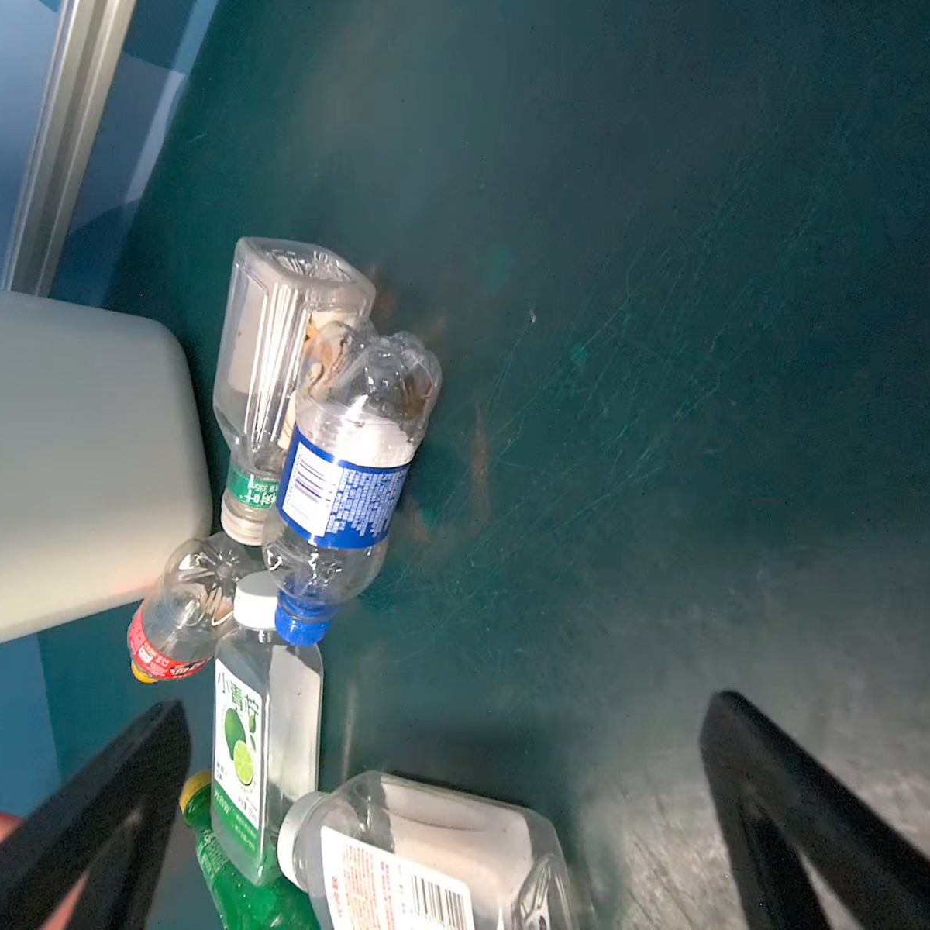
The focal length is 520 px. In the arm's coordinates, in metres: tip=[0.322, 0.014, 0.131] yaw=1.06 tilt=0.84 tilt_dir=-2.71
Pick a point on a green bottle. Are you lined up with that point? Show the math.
Green bottle: pixel (251, 899)
Going straight down, the gripper lands at: (653, 576)
Error right in the image ≈ -0.214 m
Error up in the image ≈ -0.209 m
Image right, in the arm's axes = (cos(yaw), sin(yaw)) = (cos(1.06), sin(1.06)) = (0.489, 0.872)
Image up, in the arm's axes = (-sin(yaw), cos(yaw)) = (-0.872, 0.489)
Move = error right · image right + error up · image up = -0.214 · (0.489, 0.872) + (-0.209) · (-0.872, 0.489) = (0.078, -0.289) m
Target = tip + move = (0.322, 0.014) + (0.078, -0.289) = (0.400, -0.275) m
Distance to move = √(0.078² + (-0.289)²) = 0.299 m
Lined up (within 0.02 m)? 0.299 ≥ 0.02, so no
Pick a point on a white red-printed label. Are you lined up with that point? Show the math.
White red-printed label: pixel (153, 663)
Going straight down, the gripper lands at: (653, 576)
Error right in the image ≈ -0.299 m
Error up in the image ≈ -0.098 m
Image right, in the arm's axes = (cos(yaw), sin(yaw)) = (cos(1.06), sin(1.06)) = (0.489, 0.872)
Image up, in the arm's axes = (-sin(yaw), cos(yaw)) = (-0.872, 0.489)
Move = error right · image right + error up · image up = -0.299 · (0.489, 0.872) + (-0.098) · (-0.872, 0.489) = (-0.061, -0.309) m
Target = tip + move = (0.322, 0.014) + (-0.061, -0.309) = (0.261, -0.295) m
Distance to move = √((-0.061)² + (-0.309)²) = 0.315 m
Lined up (within 0.02 m)? 0.315 ≥ 0.02, so no
